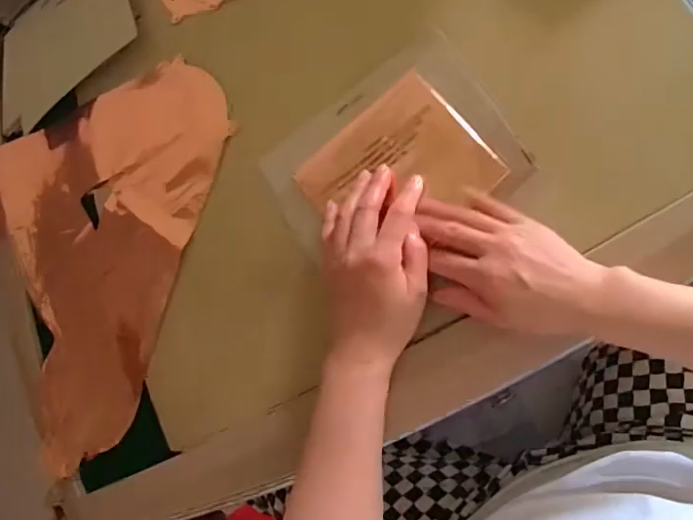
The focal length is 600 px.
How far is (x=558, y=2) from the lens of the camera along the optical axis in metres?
0.460

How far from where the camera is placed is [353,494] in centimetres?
40.6

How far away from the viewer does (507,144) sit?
17.89 inches

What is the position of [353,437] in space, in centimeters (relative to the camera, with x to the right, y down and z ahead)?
(0.2, 12.5, 41.2)

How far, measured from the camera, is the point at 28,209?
2.072 feet

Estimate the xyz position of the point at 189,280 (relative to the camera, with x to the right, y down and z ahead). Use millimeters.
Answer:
(-144, 19, 537)

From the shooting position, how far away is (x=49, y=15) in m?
0.656

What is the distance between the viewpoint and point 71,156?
24.31 inches

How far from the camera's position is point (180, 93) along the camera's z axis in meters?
0.576

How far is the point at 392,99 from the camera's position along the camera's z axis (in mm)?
493

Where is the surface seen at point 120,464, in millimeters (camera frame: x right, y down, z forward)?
(-231, 202, 545)

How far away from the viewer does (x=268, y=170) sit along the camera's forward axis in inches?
20.71
